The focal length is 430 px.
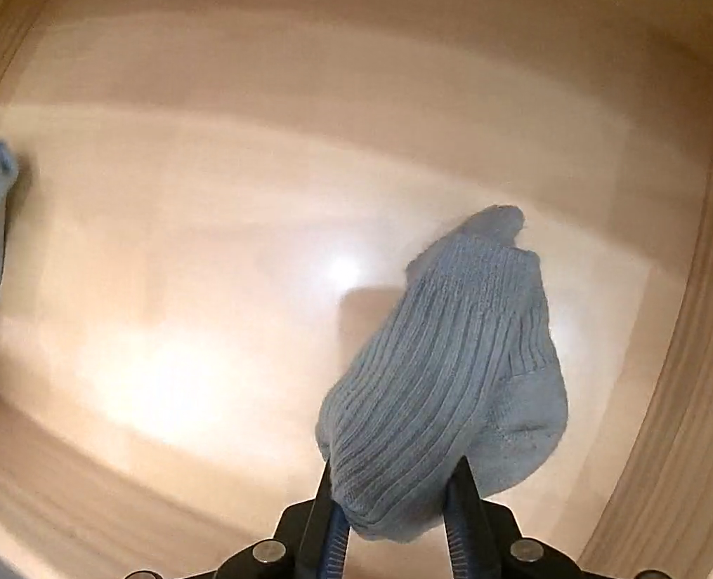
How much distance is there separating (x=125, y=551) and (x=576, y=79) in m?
0.283

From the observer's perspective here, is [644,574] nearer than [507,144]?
Yes

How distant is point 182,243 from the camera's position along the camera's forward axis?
177 millimetres

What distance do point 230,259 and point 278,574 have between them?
132 mm

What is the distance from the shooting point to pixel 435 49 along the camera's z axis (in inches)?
6.67

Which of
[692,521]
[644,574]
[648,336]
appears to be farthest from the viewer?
[648,336]

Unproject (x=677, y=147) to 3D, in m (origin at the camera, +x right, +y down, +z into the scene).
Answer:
(0.147, -0.074, 0.154)

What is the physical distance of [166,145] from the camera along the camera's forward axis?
180 millimetres

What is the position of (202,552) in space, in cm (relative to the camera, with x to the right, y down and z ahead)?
(-6.9, 10.8, 14.9)

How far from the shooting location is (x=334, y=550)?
7.9 centimetres

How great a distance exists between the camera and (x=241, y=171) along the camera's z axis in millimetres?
176

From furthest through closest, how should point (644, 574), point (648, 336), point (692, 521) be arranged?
point (648, 336), point (692, 521), point (644, 574)

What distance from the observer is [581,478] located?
0.487ft

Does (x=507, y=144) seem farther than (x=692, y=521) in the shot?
Yes

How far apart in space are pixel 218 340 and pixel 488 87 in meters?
0.158

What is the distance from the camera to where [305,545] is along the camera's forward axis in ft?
0.247

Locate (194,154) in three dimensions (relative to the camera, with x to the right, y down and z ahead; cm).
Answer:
(-7.3, -6.3, 17.8)

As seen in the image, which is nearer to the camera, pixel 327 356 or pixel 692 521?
pixel 692 521

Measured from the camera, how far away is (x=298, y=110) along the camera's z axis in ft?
0.572

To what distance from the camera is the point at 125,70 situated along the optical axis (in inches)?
7.28

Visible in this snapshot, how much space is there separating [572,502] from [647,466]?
3.7 cm

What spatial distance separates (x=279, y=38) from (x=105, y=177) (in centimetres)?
10.5

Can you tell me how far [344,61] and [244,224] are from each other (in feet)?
0.277
